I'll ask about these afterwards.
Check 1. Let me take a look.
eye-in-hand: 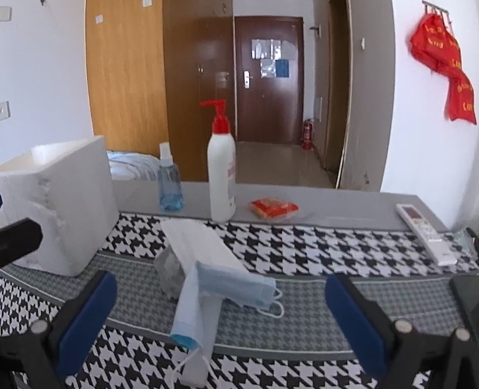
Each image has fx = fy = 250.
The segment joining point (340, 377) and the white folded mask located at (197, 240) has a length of 23cm.
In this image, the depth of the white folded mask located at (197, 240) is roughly 31cm.
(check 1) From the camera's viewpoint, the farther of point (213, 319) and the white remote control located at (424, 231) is the white remote control located at (424, 231).
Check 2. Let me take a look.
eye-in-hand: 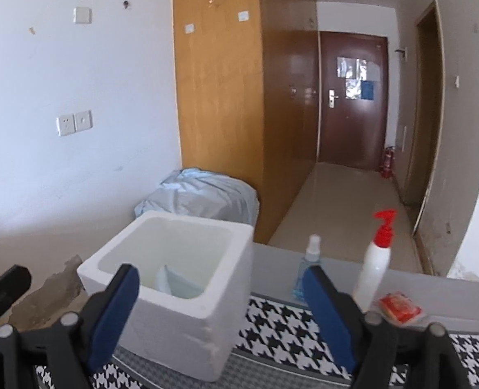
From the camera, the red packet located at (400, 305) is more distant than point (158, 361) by 6cm.
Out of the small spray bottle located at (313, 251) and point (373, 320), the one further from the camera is the small spray bottle located at (313, 251).
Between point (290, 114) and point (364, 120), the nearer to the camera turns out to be point (290, 114).
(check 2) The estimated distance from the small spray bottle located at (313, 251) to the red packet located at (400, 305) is 20cm.
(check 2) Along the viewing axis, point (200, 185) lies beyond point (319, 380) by 122cm.
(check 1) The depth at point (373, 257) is 33cm.
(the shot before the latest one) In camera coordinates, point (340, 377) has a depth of 17cm.
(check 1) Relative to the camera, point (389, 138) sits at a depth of 116cm.
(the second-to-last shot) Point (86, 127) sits 141cm from the camera.
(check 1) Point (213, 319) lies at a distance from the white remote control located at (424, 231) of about 38cm.
